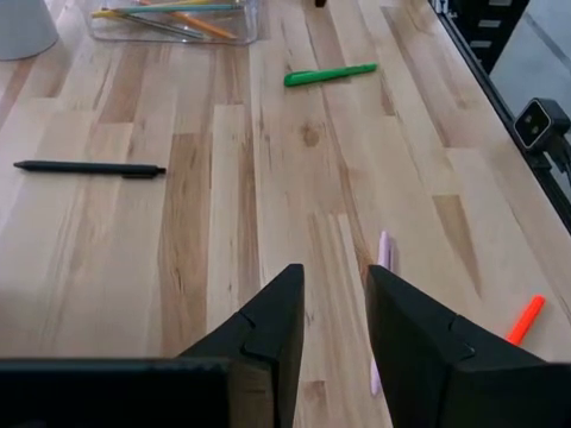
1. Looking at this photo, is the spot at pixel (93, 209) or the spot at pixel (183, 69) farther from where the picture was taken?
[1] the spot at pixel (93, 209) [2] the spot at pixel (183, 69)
2
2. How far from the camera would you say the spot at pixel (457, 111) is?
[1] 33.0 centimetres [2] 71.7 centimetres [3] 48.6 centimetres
3
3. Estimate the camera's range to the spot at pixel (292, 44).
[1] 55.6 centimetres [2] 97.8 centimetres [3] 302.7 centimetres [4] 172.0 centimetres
1
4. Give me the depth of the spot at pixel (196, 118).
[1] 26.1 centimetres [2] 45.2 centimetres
2
